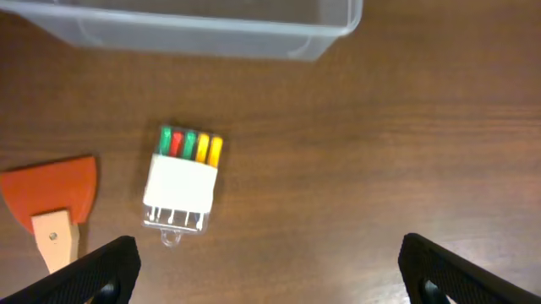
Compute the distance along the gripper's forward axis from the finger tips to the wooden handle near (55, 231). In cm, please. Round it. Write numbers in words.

fifteen centimetres

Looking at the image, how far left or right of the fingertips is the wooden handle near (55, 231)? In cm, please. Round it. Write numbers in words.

twenty-three centimetres left

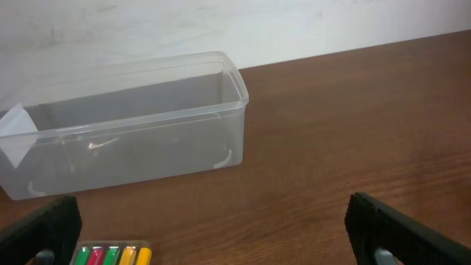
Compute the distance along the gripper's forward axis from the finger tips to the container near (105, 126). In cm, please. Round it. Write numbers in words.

nineteen centimetres

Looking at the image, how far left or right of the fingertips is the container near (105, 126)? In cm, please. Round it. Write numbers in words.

twelve centimetres left

